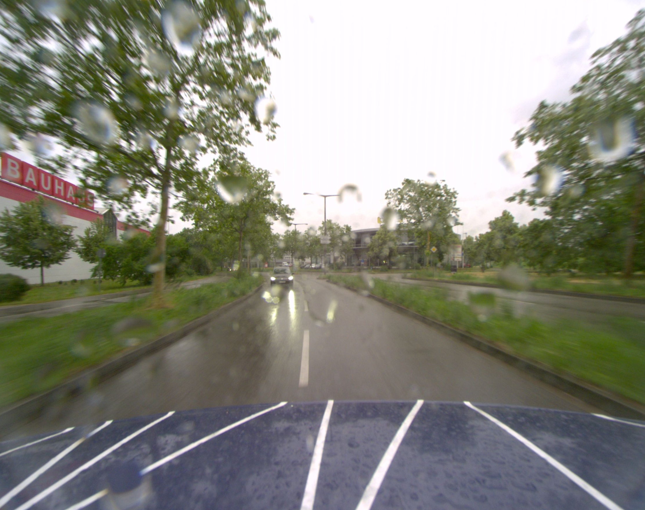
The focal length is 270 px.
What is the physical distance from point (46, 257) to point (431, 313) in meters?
28.8

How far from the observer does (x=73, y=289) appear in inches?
816

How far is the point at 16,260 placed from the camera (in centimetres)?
2045

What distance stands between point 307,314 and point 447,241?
36.0 meters

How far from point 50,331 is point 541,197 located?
2044 cm

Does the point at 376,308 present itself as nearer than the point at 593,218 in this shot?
Yes

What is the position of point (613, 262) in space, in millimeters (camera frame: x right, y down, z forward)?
(21771, 564, 19067)

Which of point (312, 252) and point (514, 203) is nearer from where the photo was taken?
point (514, 203)

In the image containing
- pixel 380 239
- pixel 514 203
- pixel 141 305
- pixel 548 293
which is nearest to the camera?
pixel 141 305

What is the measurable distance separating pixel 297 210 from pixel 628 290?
67.2ft

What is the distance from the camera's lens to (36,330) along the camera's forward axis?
6.57m

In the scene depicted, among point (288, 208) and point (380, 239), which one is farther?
point (380, 239)

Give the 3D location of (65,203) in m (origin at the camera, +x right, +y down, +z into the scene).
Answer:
(-28.81, -5.68, 31.18)

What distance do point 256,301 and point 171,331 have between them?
6.88 meters

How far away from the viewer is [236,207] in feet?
68.8

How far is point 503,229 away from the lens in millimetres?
43805

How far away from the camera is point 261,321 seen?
8.29 m

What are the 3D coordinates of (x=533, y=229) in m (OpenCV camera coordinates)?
(19.78, -2.37, 24.28)

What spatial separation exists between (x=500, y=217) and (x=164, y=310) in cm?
5259

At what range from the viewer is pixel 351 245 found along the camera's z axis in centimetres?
5668

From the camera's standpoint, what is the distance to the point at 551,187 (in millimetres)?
14351

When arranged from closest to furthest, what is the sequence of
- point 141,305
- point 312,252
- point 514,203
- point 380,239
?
point 141,305
point 514,203
point 380,239
point 312,252

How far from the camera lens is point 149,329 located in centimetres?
639
